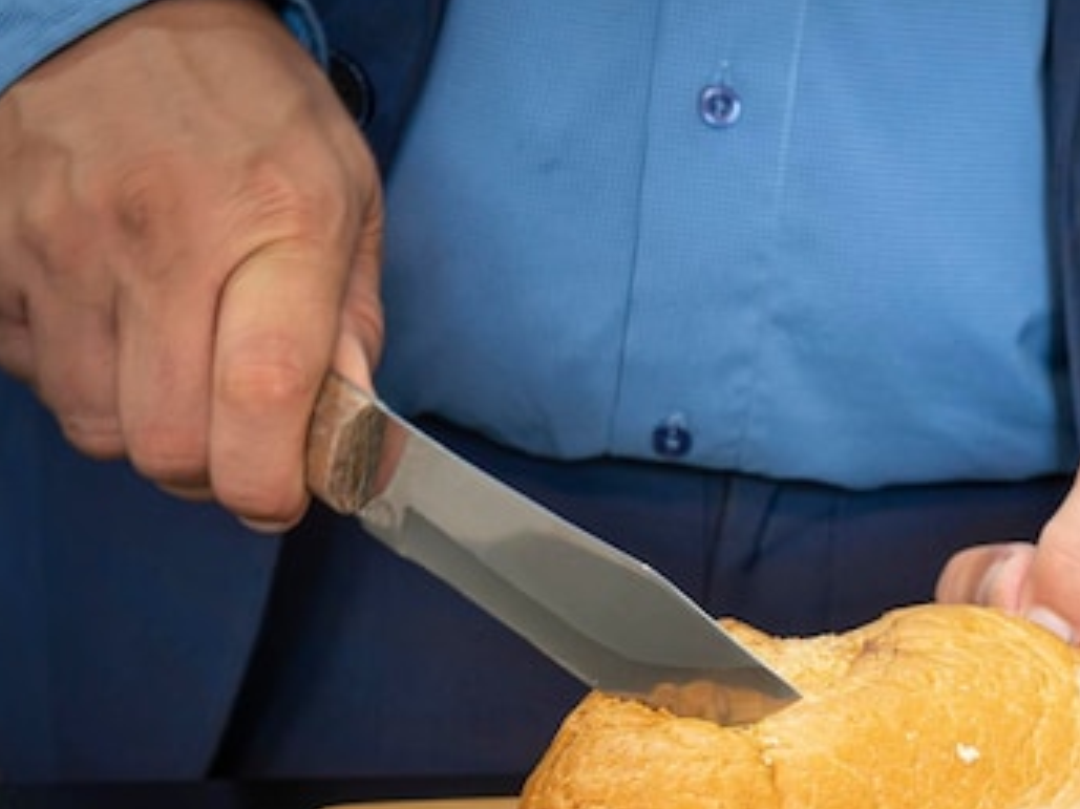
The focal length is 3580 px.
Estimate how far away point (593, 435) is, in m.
1.204
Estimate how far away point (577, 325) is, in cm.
119.0
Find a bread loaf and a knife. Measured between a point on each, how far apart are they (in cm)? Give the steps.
Bread loaf: at (870, 788), depth ≈ 95.6 cm
Knife: at (533, 565), depth ≈ 97.6 cm
Offset in the image plane ≈ 10.9 cm
Depth offset = 97.6 - 95.6 = 2.0 cm
Straight-line distance = √(offset in the image plane² + depth offset²) = √(10.9² + 2.0²) = 11.1 cm
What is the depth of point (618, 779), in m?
0.919
